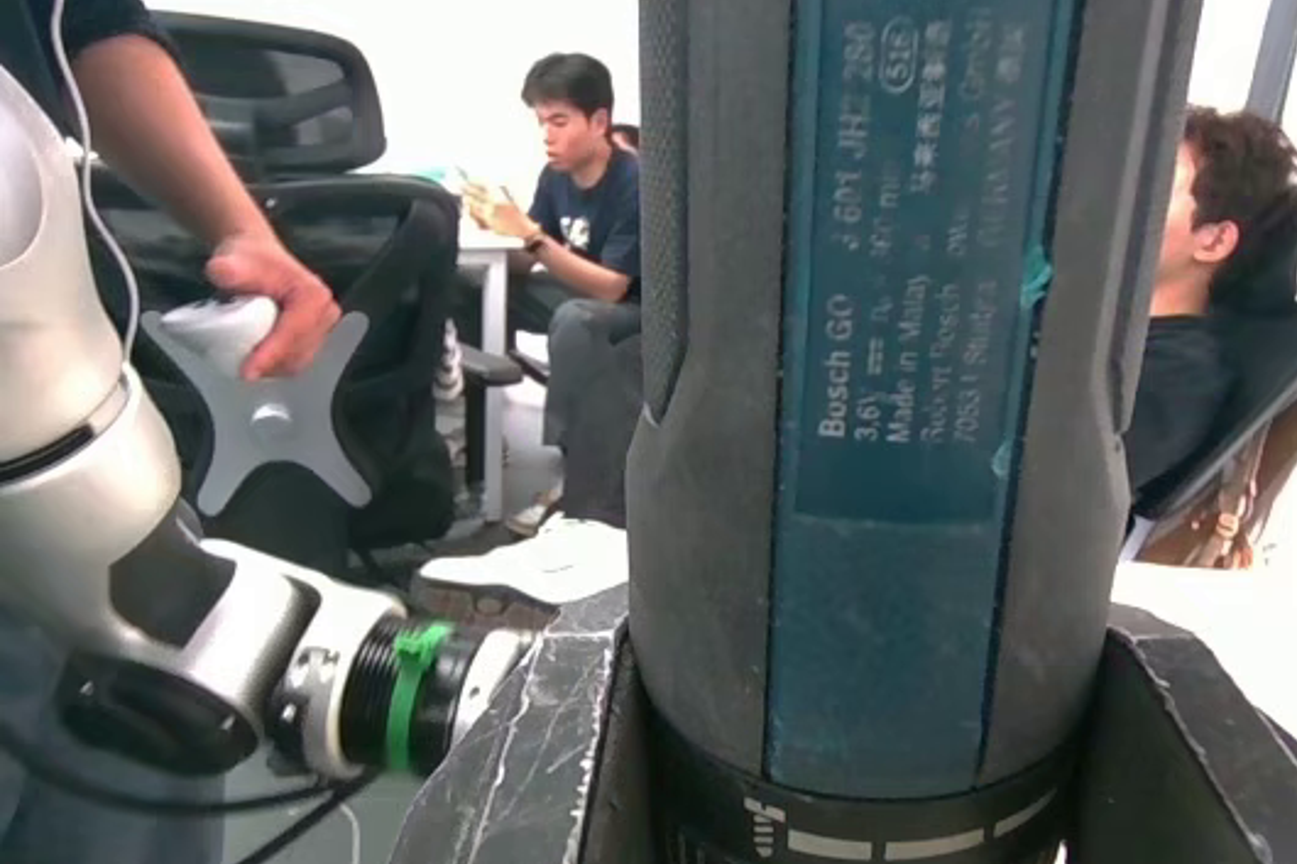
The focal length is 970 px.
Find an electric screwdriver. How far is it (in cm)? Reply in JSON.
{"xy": [911, 123], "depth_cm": 5.6}
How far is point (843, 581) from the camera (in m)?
0.063
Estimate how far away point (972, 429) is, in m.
0.060
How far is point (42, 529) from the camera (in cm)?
27.8
